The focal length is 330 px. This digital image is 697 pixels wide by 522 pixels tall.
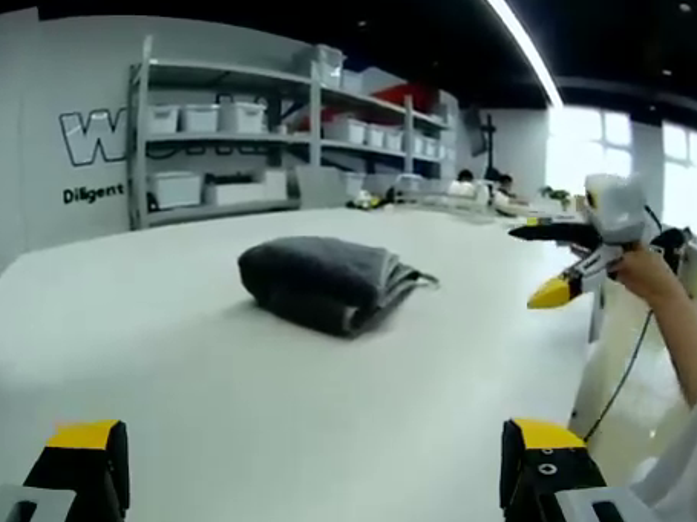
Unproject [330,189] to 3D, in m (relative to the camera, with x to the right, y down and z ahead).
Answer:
(-0.147, -0.602, 2.677)

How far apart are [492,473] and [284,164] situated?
3.395 m

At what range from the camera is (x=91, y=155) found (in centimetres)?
186.8

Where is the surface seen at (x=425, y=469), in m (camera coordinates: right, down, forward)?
(0.045, 0.113, 0.149)

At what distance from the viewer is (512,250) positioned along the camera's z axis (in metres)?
0.756

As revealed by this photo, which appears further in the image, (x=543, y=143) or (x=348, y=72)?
(x=543, y=143)

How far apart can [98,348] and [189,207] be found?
7.384ft

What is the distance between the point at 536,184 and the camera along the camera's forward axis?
5268mm

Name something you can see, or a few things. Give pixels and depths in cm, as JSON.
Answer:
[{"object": "grey towel", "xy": [330, 283], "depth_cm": 31.5}, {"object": "white table", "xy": [278, 377], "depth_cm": 23.2}]

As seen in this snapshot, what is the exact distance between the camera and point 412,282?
43.3 cm

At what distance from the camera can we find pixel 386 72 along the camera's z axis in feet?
14.294

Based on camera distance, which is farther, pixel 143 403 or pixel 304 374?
pixel 304 374

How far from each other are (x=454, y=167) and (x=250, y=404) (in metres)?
5.680

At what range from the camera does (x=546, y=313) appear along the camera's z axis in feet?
1.209

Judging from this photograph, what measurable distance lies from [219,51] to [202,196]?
1505 millimetres

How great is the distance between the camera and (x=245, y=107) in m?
2.231

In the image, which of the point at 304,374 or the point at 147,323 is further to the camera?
the point at 147,323

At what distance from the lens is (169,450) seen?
0.144 metres
